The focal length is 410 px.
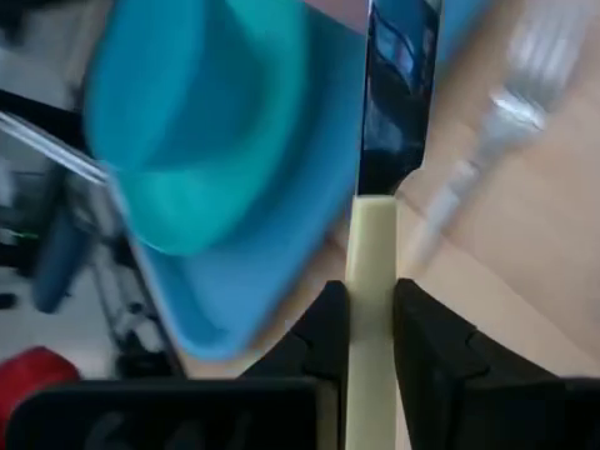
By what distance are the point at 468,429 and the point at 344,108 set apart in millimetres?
220

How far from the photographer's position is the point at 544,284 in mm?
161

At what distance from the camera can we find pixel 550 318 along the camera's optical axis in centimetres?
15.8

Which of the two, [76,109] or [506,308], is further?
[76,109]

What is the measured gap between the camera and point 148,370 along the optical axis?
328 millimetres

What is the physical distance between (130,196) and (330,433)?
1.220 ft

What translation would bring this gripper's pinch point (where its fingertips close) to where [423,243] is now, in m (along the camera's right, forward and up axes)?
(0.045, 0.094, 0.010)

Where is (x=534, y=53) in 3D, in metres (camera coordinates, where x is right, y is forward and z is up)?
(0.106, 0.174, 0.078)

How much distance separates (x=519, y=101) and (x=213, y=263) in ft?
0.81

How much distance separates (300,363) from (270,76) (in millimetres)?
253

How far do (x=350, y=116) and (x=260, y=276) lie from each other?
12.5cm

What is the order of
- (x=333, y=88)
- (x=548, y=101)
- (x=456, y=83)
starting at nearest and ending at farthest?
(x=548, y=101) < (x=456, y=83) < (x=333, y=88)

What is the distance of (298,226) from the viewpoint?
0.875 feet

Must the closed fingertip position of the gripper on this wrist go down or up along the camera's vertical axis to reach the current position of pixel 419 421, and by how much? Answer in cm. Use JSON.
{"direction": "down", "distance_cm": 1.9}

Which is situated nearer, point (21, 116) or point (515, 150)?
point (515, 150)

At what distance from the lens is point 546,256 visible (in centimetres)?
16.2

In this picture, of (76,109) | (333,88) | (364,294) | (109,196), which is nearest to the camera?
(364,294)

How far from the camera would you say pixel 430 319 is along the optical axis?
0.08 meters

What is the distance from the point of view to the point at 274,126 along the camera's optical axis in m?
0.27

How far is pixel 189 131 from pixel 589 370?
0.24 m

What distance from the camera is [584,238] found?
153 mm

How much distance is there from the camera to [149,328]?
39.4 cm

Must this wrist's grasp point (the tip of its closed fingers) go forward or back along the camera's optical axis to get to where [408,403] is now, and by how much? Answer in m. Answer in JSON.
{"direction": "back", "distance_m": 0.025}

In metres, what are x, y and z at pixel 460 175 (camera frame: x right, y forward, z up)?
(0.079, 0.193, 0.024)

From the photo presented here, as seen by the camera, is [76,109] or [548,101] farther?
[76,109]

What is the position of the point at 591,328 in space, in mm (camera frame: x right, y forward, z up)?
(113, 147, -40)

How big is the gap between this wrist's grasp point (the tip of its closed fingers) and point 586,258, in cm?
10.5
